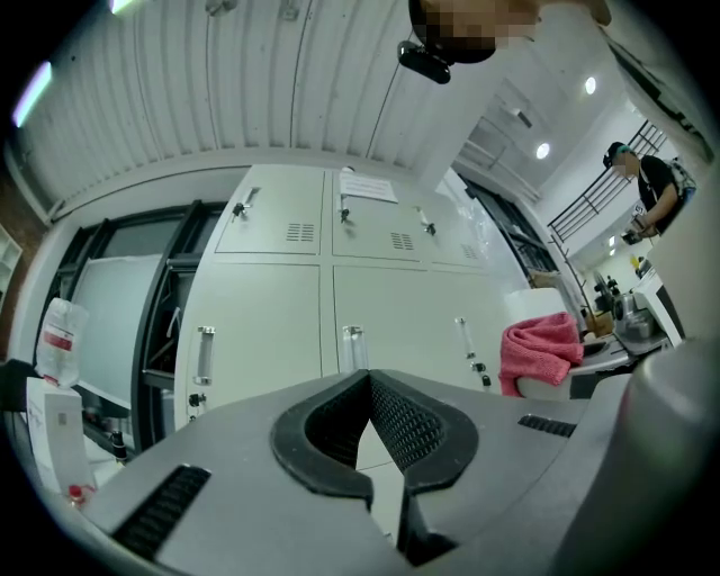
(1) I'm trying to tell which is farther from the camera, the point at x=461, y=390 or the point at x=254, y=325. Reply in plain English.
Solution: The point at x=254, y=325.
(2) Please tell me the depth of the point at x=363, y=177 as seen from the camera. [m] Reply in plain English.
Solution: Maybe 0.618m.
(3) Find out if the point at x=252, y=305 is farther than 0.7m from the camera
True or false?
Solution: False.
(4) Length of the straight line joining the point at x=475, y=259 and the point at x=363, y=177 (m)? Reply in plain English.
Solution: Estimated: 0.537m.
